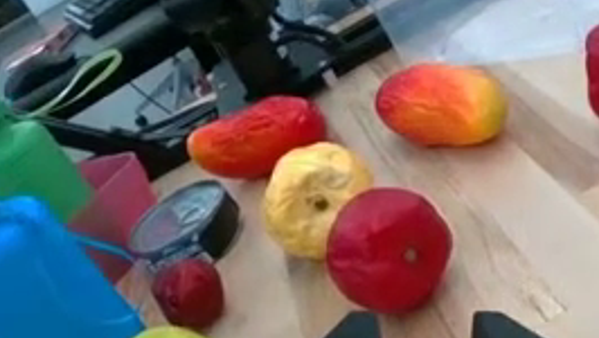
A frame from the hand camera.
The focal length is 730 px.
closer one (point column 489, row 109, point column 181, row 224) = point column 489, row 109
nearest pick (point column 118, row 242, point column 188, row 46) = point column 118, row 242
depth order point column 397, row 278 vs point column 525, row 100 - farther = point column 525, row 100
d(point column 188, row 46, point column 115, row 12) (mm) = 180
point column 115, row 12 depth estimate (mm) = 1289
